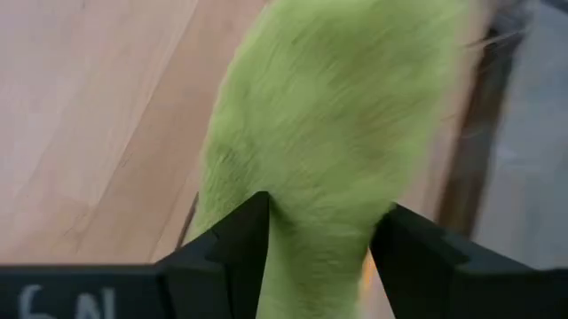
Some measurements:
Estimate the distance between the fingertips and the green towel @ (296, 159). Measure in inches. Return JSON.
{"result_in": 1}
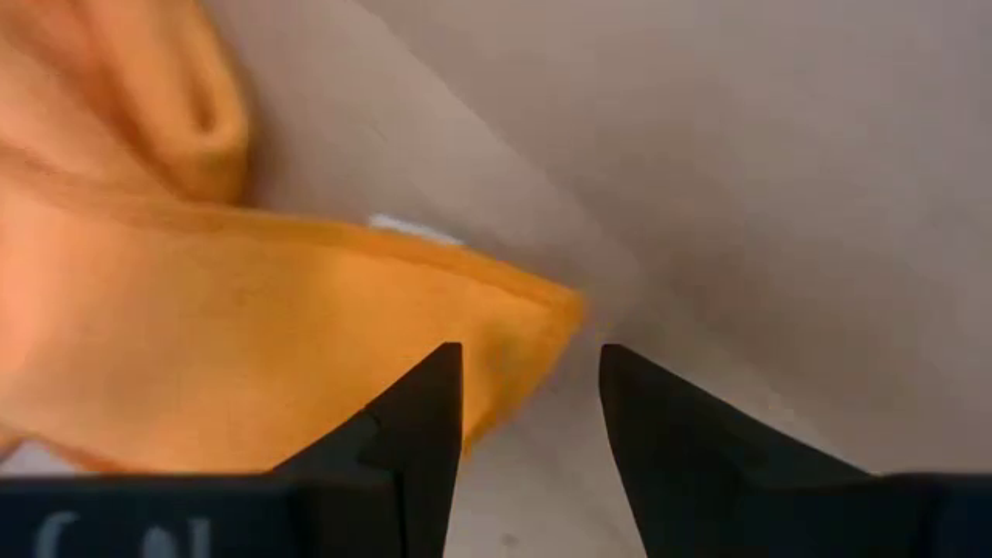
Estimate the distance between the fingertips and the orange towel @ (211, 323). Measure in inches. Return JSON.
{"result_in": 3}
